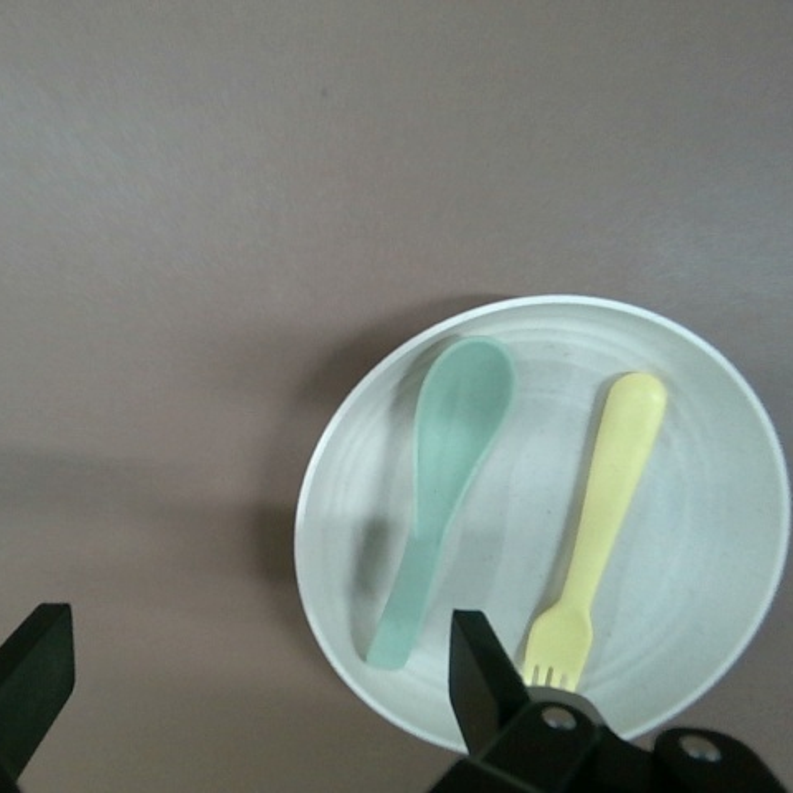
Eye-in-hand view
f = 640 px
**Question:** Hey, the gripper's getting a bit close to the plate seen at (534, 498) — which way should it scoot sideways to back off?
1: right
2: left
**Answer:** 2

**Question:** To line up with the fork seen at (605, 511), should the gripper slide right or left?
1: right
2: left
**Answer:** 1

